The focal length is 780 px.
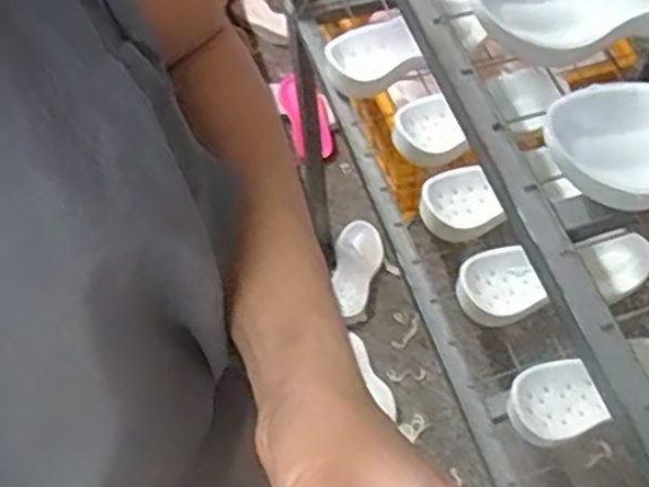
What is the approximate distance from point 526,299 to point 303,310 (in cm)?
71.6

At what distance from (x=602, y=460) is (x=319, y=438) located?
74.4cm

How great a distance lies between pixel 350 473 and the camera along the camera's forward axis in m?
0.272

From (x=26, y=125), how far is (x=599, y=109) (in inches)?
19.64

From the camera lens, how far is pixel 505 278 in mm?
1000

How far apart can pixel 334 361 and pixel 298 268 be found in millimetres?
50

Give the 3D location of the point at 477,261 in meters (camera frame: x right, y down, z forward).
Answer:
(0.204, 0.024, 1.002)

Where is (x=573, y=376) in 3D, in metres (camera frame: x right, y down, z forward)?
(0.304, 0.162, 0.907)

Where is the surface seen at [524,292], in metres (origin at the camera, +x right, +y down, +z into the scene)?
(0.265, 0.065, 0.994)

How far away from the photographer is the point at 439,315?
1.027 m

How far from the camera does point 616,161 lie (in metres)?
0.584

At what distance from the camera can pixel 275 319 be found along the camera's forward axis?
12.99 inches

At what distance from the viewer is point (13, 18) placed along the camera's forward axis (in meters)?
0.206

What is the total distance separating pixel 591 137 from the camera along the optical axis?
59.1 cm

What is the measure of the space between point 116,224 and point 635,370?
0.415 metres

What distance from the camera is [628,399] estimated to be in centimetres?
51.7

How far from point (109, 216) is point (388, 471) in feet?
0.426

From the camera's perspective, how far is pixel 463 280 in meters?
0.990
